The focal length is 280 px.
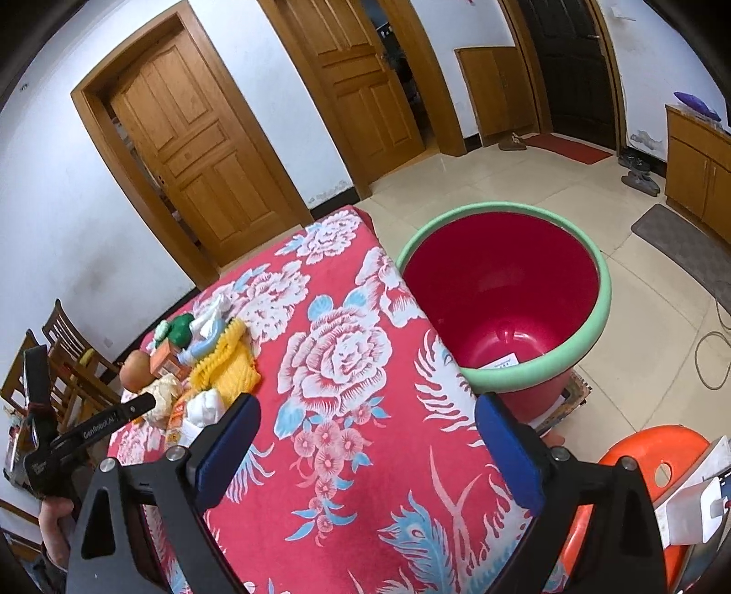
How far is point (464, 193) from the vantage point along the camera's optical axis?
145.9 centimetres

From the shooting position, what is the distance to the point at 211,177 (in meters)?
1.618

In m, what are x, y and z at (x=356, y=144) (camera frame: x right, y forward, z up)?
(-0.082, 1.847, 1.322)

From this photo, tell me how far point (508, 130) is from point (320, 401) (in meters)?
2.664

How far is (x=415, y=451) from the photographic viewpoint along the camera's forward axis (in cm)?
16.5

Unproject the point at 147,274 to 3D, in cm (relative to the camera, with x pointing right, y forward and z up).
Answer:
(-160.0, 157.4, 31.3)

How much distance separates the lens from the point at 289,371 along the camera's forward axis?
25.6 cm

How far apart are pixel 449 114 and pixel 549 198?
1.101m

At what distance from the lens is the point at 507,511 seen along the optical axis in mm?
116

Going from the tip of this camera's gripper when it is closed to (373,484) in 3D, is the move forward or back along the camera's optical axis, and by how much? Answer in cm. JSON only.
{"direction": "forward", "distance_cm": 3.0}

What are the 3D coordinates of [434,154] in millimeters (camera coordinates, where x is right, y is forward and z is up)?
(581, 2068, 1398)

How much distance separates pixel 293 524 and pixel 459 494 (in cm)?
11.5

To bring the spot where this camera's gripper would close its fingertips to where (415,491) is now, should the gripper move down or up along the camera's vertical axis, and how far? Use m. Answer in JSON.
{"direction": "down", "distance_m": 0.070}

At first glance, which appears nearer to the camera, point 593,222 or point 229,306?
point 229,306

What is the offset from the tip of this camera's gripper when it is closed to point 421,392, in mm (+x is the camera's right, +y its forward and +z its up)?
(38, 62, -17)

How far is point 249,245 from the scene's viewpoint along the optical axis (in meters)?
2.046

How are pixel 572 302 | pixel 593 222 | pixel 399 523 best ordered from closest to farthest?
pixel 399 523
pixel 572 302
pixel 593 222

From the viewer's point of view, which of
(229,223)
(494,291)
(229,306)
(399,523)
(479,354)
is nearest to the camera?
(399,523)

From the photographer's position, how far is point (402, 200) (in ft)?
5.433

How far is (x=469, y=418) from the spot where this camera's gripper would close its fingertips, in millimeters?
80

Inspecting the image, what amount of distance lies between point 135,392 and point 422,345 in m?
0.430

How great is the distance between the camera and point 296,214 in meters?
1.796

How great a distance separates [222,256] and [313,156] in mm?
1099

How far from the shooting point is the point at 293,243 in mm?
451

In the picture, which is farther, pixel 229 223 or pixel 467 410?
pixel 229 223

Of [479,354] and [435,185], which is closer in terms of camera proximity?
[479,354]

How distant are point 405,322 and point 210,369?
20.4 cm
